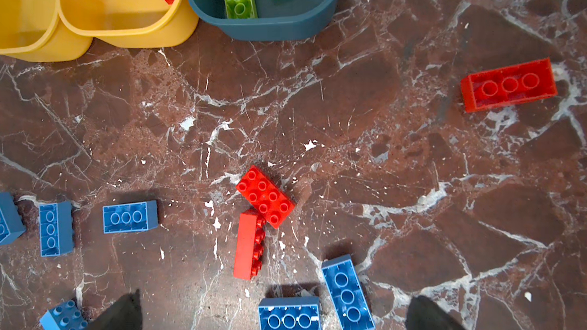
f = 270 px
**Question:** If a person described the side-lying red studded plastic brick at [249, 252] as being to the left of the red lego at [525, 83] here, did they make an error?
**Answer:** no

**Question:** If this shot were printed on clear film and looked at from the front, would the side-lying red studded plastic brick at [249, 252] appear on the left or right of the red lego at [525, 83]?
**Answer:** left

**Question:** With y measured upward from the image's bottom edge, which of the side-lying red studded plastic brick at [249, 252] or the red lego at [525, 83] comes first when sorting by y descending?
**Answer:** the red lego

